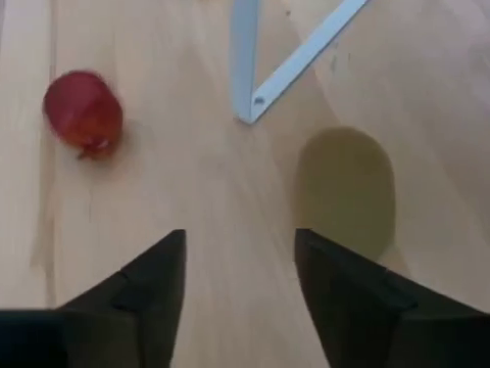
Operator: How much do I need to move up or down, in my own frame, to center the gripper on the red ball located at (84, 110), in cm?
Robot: Approximately 3.0 cm up.
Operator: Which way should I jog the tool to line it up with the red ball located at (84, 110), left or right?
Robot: Should be left.
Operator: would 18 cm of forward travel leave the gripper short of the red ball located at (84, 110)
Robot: No
